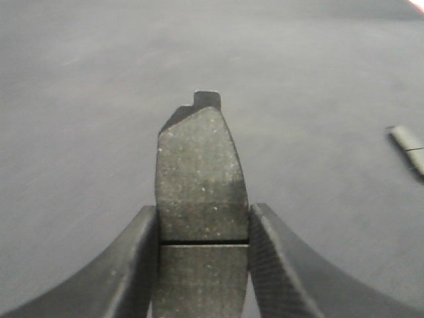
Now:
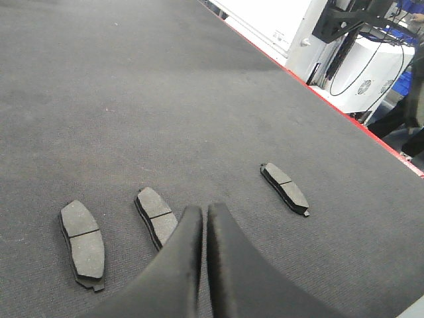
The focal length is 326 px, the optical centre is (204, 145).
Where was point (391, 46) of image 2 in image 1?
out of view
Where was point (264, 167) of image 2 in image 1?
[391, 130]
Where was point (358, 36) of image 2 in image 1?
out of view
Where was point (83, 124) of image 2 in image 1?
[211, 71]
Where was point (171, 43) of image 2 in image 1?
out of view
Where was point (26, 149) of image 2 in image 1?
[166, 91]
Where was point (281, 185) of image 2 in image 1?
[411, 151]
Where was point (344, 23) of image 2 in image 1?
out of view
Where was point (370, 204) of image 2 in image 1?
out of view
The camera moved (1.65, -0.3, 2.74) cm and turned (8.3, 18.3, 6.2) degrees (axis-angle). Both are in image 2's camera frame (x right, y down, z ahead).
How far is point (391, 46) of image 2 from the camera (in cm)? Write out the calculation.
In image 1: out of view, so can't triangulate
Depth ≈ 169.5 cm
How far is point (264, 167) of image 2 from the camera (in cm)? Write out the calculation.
In image 1: (391, 130)
Lens distortion: small
Corrected for the turn = (391, 130) rotated by (-8.3, -18.3, -6.2) degrees = (271, 164)
Parallax in x = 271 - 264 = 7 px, too small to triangulate
Depth ≈ 56.1 cm
